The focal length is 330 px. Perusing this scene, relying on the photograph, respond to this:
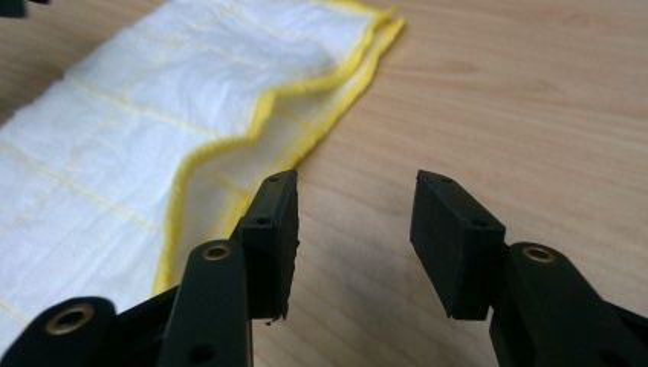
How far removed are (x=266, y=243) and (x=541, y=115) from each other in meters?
0.142

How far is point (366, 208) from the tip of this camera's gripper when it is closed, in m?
0.022

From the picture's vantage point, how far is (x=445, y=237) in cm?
7.4

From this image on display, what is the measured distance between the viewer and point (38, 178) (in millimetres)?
153

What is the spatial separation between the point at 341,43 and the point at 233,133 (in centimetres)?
8.8

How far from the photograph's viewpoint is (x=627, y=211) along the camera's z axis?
0.391 ft

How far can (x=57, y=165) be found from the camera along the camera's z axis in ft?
0.509

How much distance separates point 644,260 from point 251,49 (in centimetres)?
18.9

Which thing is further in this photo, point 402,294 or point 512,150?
point 512,150

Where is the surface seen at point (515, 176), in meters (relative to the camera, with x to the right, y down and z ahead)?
(0.077, -0.003, 0.133)

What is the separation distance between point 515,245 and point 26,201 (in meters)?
0.190

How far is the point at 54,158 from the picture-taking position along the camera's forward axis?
15.7cm

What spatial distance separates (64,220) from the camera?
143mm

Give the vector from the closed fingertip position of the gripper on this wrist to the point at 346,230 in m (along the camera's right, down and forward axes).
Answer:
(0.000, 0.012, 0.016)

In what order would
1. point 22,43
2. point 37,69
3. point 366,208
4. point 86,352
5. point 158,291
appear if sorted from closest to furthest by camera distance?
point 86,352 → point 158,291 → point 366,208 → point 37,69 → point 22,43

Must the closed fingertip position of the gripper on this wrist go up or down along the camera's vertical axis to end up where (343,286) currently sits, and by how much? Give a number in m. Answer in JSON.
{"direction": "down", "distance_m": 0.030}

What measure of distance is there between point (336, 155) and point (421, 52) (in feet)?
0.270

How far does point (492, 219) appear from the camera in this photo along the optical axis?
2.74 inches

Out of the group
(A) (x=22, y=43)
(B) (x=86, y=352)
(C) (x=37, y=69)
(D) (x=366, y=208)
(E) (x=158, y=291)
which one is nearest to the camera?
(B) (x=86, y=352)

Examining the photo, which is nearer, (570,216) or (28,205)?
(570,216)

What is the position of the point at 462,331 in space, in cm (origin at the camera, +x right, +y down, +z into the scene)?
(4.4, 4.7, 10.5)

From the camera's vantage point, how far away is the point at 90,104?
0.169 meters

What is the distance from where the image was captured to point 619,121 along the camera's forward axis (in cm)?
14.1

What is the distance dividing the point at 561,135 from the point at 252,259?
14.1cm

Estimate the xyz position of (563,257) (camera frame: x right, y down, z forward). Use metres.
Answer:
(0.046, 0.014, 0.064)

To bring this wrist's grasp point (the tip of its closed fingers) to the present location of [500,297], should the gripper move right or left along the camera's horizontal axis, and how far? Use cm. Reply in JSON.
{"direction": "right", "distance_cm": 2.7}

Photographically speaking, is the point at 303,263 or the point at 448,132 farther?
the point at 448,132
